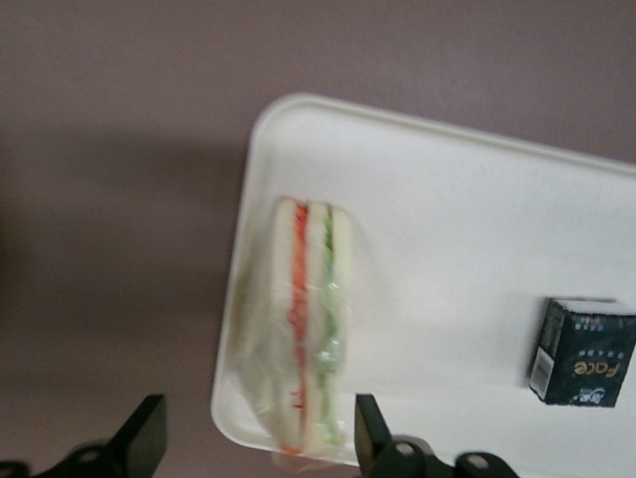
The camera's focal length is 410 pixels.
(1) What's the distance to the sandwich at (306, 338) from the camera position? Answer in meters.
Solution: 0.231 m.
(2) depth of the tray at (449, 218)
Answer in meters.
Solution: 0.276 m.
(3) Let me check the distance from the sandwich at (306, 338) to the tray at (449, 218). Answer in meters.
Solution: 0.128 m.
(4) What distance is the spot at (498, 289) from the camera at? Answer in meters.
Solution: 0.288 m.
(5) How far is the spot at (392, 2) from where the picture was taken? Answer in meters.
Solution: 0.246 m.
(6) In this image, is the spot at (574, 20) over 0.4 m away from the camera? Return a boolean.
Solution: False
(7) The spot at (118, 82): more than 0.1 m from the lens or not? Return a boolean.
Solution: True
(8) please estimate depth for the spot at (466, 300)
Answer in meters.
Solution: 0.291 m.
